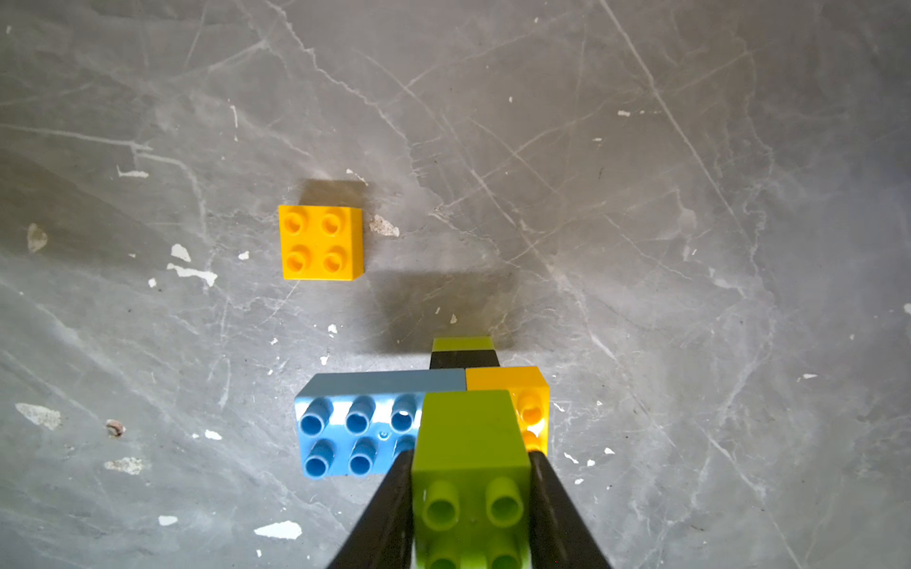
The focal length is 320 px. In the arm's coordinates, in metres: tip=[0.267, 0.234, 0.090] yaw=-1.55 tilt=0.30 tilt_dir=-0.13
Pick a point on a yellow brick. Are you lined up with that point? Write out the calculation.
Yellow brick: pixel (320, 232)
Where the gripper would land: (469, 466)
Gap right in the image ≈ -0.065 m
Gap up in the image ≈ 0.063 m
Image right, in the arm's axes = (cos(yaw), sin(yaw)) = (cos(-1.55), sin(-1.55)) = (0.021, -1.000)
Image up, in the arm's axes = (-sin(yaw), cos(yaw)) = (1.000, 0.021)
Move = gap right × image right + gap up × image up = -0.065 × (0.021, -1.000) + 0.063 × (1.000, 0.021) = (0.062, 0.066) m
Target = tip + move = (0.267, 0.234) + (0.062, 0.066) = (0.329, 0.300) m
Distance to move = √(0.062² + 0.066²) = 0.091 m
Lined up (within 0.02 m)? 0.091 ≥ 0.02, so no
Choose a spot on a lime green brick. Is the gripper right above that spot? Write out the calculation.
Lime green brick: pixel (469, 467)
Where the gripper would land: (469, 466)
Gap right in the image ≈ -0.001 m
Gap up in the image ≈ 0.012 m
Image right, in the arm's axes = (cos(yaw), sin(yaw)) = (cos(-1.55), sin(-1.55)) = (0.021, -1.000)
Image up, in the arm's axes = (-sin(yaw), cos(yaw)) = (1.000, 0.021)
Move = gap right × image right + gap up × image up = -0.001 × (0.021, -1.000) + 0.012 × (1.000, 0.021) = (0.012, 0.001) m
Target = tip + move = (0.267, 0.234) + (0.012, 0.001) = (0.279, 0.235) m
Distance to move = √(0.012² + 0.001²) = 0.012 m
Lined up (within 0.02 m)? 0.012 < 0.02, so yes
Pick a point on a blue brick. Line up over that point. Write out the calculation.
Blue brick: pixel (356, 411)
Where the gripper would land: (469, 466)
Gap right in the image ≈ -0.041 m
Gap up in the image ≈ 0.003 m
Image right, in the arm's axes = (cos(yaw), sin(yaw)) = (cos(-1.55), sin(-1.55)) = (0.021, -1.000)
Image up, in the arm's axes = (-sin(yaw), cos(yaw)) = (1.000, 0.021)
Move = gap right × image right + gap up × image up = -0.041 × (0.021, -1.000) + 0.003 × (1.000, 0.021) = (0.002, 0.041) m
Target = tip + move = (0.267, 0.234) + (0.002, 0.041) = (0.269, 0.275) m
Distance to move = √(0.002² + 0.041²) = 0.041 m
Lined up before the move (within 0.02 m)? 0.041 ≥ 0.02, so no
